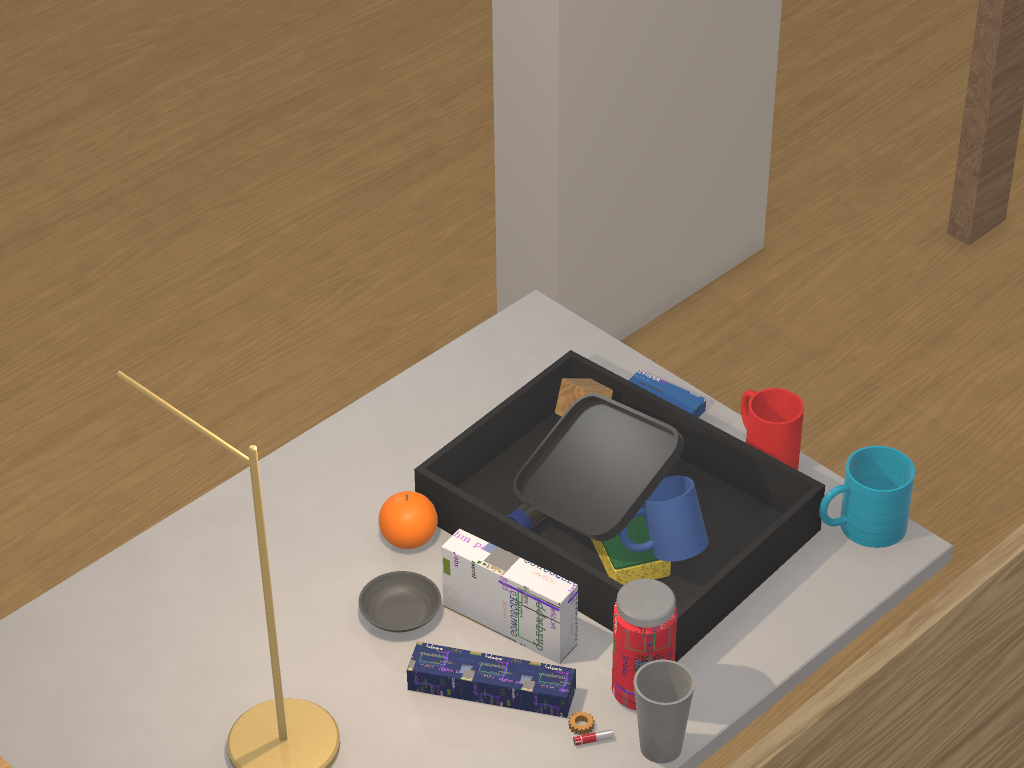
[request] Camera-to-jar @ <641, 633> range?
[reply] 2.58 metres
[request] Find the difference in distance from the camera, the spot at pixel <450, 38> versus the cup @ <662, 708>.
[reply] 2.89 metres
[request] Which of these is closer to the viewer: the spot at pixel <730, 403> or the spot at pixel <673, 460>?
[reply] The spot at pixel <673, 460>
